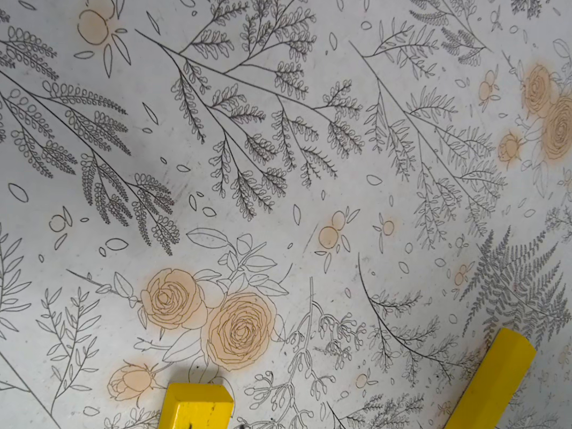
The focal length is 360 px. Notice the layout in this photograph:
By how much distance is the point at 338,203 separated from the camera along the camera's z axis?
7.88 inches

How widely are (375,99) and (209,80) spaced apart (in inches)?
3.59

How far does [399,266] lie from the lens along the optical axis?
0.769 feet

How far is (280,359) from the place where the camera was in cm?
19.4

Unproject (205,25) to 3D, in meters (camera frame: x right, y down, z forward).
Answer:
(-0.033, -0.070, 0.147)

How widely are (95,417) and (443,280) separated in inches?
8.74

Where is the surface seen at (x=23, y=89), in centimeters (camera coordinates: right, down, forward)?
(-9.0, -4.1, 11.2)

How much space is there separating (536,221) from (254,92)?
24.8 cm

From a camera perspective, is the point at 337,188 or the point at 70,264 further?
the point at 337,188

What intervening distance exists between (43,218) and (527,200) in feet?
1.020

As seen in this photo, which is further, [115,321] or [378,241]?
[378,241]

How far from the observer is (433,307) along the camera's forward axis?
10.23 inches

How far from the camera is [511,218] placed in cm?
29.1

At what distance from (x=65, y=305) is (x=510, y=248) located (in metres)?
0.295

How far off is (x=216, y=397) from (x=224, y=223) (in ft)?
0.252

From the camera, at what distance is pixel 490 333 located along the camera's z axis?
0.303 metres

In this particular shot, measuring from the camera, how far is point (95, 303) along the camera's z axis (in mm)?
135

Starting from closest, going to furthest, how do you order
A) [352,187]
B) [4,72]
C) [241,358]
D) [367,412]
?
[4,72] < [241,358] < [352,187] < [367,412]

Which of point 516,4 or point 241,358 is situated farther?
point 516,4

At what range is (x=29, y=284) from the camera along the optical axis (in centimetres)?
11.9

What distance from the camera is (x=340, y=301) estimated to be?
0.697ft

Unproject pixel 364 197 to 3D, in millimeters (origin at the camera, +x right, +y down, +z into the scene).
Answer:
(40, -8, 210)

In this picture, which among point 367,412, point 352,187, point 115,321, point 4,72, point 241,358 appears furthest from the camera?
point 367,412
